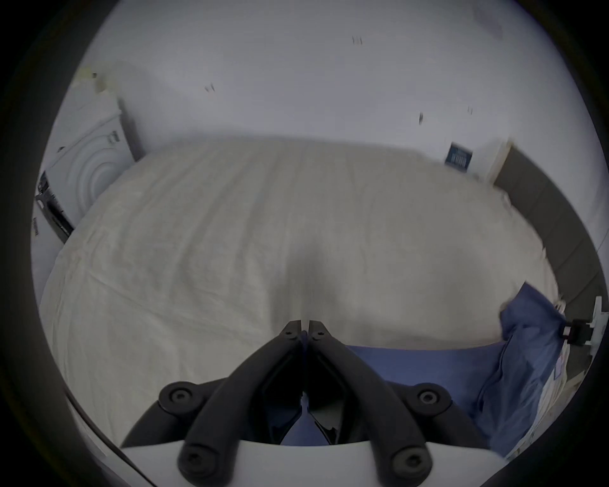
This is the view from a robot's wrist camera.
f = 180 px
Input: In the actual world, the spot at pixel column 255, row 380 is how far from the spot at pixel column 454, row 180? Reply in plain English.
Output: The distance from the spot at pixel column 255, row 380 to the spot at pixel column 454, row 180 is 90.5 centimetres.
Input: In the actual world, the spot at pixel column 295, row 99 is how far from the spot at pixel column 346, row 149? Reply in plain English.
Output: The distance from the spot at pixel column 295, row 99 to the spot at pixel column 346, row 149 is 32.5 centimetres.
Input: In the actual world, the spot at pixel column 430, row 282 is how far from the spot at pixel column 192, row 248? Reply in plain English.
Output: The distance from the spot at pixel column 430, row 282 to the spot at pixel column 192, row 248 is 44.0 centimetres.
